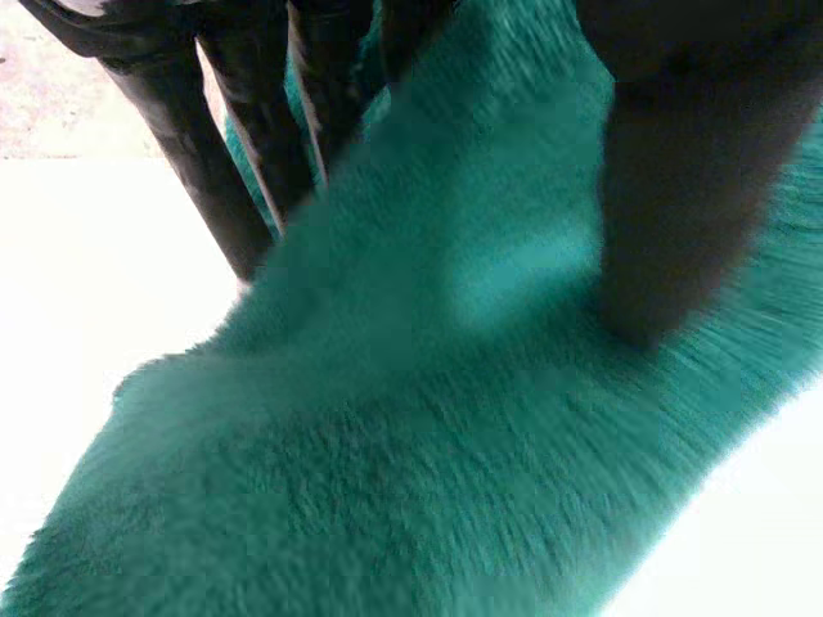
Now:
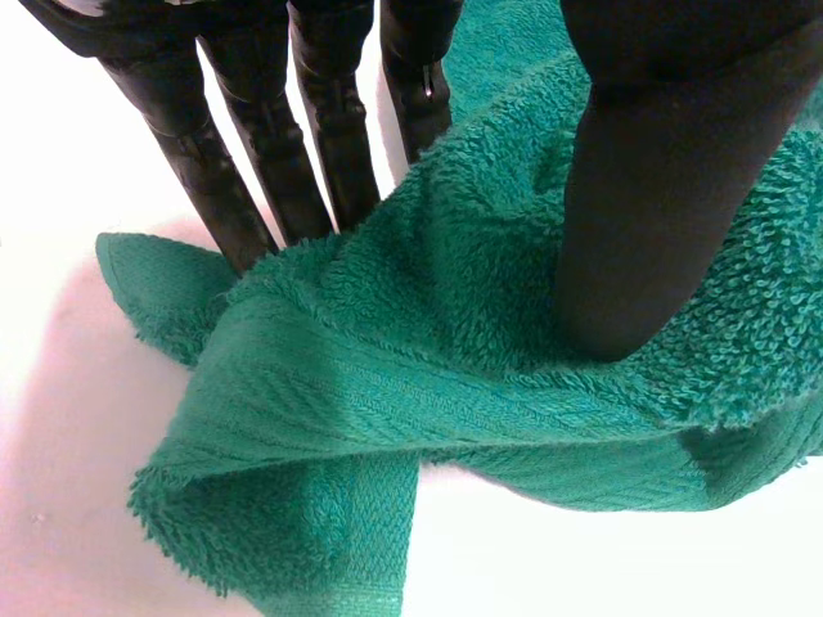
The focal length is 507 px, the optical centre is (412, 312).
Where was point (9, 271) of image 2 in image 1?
out of view
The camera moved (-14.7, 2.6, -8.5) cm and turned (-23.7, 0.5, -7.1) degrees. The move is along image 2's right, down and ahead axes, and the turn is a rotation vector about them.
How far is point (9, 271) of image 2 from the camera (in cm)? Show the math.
In image 1: out of view, so can't triangulate
Estimated depth ≈ 18.3 cm
